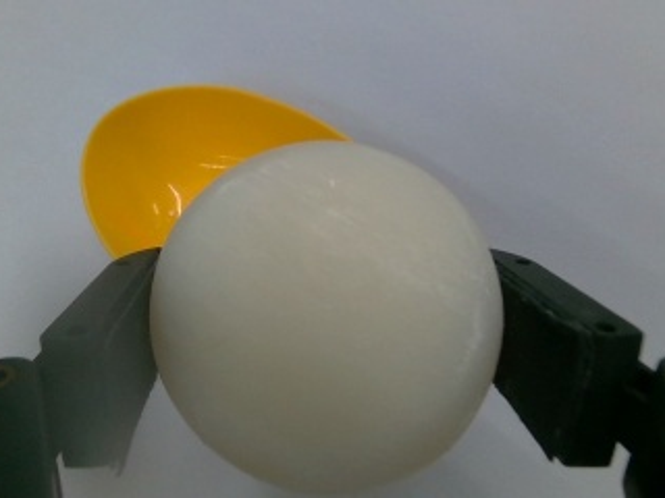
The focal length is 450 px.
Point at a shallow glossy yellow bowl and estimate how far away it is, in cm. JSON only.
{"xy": [179, 133], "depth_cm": 16.0}
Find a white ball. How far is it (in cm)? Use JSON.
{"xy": [325, 301], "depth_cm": 7.4}
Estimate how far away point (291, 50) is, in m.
0.219
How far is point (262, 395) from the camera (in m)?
0.075
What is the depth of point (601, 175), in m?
0.182
